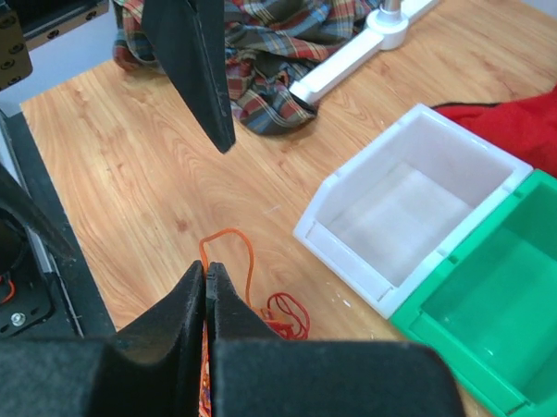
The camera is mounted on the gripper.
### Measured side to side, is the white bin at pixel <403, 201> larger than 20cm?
no

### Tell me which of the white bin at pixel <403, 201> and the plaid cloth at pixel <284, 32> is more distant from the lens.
The plaid cloth, by depth.

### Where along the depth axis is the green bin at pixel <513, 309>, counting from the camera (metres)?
Its depth is about 0.362m.

